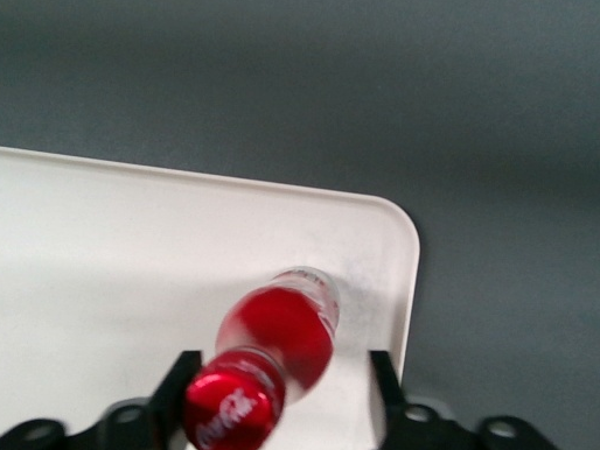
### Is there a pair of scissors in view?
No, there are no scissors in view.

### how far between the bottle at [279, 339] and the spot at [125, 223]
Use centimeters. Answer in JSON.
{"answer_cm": 18.3}

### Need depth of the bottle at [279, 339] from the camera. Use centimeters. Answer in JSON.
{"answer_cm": 18.6}

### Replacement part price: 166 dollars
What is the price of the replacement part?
166 dollars

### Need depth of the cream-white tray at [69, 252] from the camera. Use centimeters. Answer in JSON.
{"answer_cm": 32.4}

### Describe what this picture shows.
A red Coca-Cola bottle lies at the corner of a white tray on a dark grey surface, with black gripper fingers on either side of it.

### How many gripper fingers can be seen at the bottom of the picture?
There are two gripper fingers.

